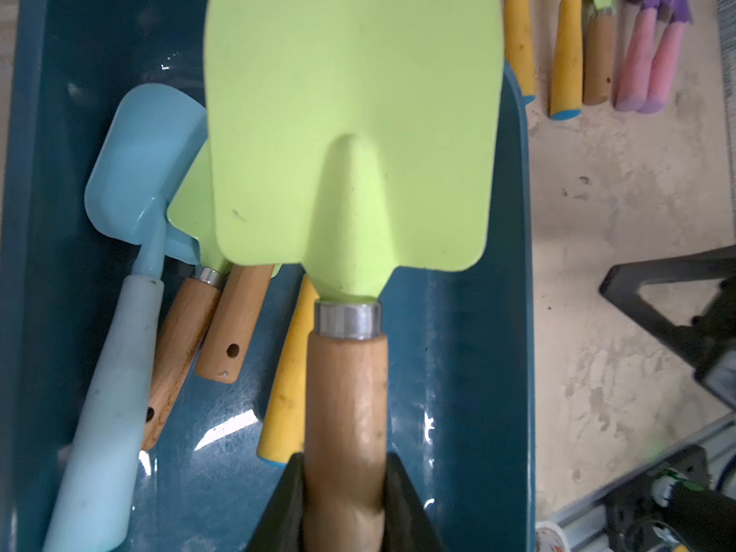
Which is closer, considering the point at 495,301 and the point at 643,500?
the point at 495,301

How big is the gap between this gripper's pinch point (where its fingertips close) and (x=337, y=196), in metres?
0.070

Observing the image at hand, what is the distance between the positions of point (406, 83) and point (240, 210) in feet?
0.158

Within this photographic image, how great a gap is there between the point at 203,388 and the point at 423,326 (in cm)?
15.8

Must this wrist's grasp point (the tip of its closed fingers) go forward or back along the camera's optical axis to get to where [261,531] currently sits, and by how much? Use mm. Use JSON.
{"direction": "back", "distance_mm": 33}

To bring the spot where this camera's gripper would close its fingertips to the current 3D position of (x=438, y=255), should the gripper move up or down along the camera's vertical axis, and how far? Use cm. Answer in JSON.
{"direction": "up", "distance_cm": 5.3}

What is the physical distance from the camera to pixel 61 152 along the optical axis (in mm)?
109

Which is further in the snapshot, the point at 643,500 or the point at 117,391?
the point at 643,500

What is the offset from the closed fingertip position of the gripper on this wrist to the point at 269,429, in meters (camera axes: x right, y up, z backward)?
(-0.050, -0.033, -0.077)

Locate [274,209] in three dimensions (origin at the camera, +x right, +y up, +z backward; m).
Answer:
(-0.023, 0.015, -0.075)

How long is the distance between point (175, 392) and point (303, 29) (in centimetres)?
16.2

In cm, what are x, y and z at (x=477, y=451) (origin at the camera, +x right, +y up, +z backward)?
(7.7, -11.7, -22.7)

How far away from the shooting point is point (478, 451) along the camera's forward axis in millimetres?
227

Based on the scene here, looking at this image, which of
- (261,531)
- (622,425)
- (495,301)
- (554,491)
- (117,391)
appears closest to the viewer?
(261,531)

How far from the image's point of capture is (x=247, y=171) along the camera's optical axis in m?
0.072

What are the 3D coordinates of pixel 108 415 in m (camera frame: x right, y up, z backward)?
(-0.107, -0.054, -0.122)

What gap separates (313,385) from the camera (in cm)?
7.6

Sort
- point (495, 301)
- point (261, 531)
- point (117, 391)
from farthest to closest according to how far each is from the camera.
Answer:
point (495, 301) > point (117, 391) > point (261, 531)

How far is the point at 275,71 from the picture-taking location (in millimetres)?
67

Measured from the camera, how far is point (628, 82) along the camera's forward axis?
1.095 feet

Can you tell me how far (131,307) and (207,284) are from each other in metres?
0.035

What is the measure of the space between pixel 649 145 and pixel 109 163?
50.0 centimetres

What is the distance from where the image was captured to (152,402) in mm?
143

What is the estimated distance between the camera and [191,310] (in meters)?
0.154

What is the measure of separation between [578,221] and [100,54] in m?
0.383

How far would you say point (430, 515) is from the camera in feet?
0.818
